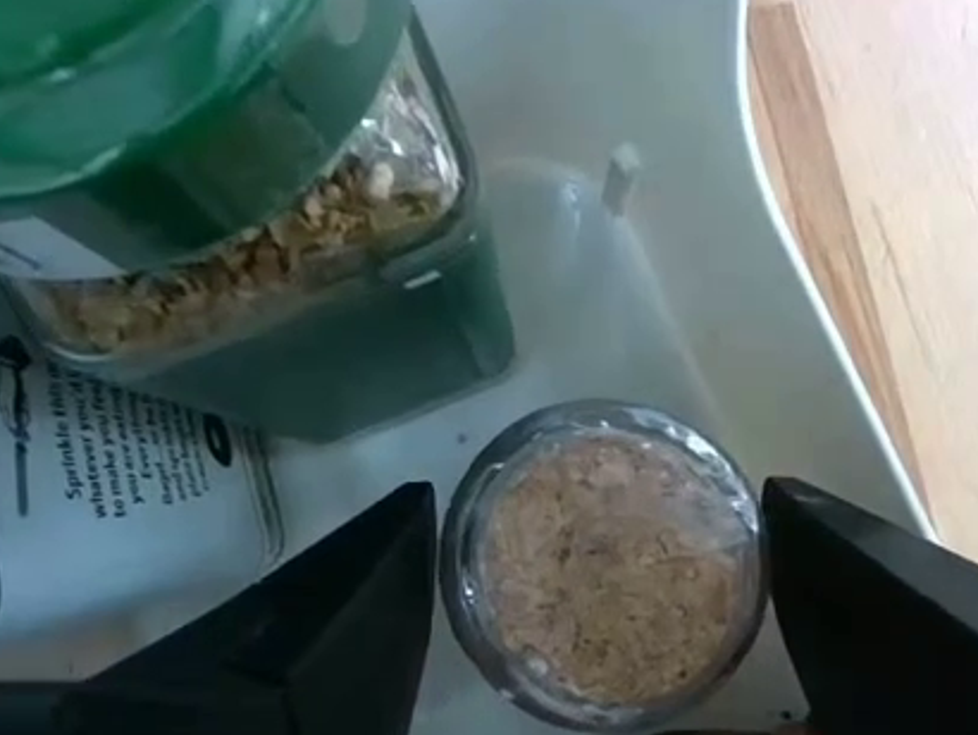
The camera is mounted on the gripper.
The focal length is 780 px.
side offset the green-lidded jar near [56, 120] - Left by 4 cm.
